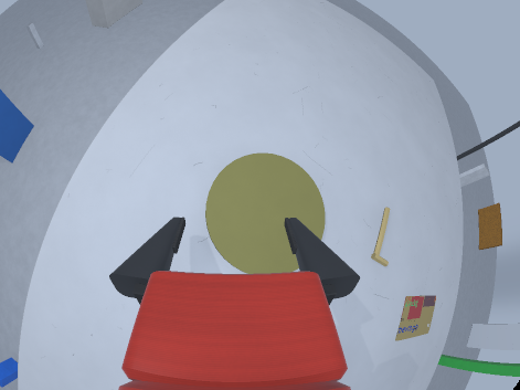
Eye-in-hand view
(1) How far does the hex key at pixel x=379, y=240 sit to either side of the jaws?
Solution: Should be 13.8cm right.
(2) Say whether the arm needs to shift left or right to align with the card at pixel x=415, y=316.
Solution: I'm going with right.
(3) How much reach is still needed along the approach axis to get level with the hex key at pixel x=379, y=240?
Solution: Approximately 1.7cm.
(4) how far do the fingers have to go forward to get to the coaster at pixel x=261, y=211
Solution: 2.2cm forward.
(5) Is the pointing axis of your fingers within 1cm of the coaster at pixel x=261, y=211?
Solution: No
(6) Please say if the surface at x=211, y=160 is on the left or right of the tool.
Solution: The answer is left.
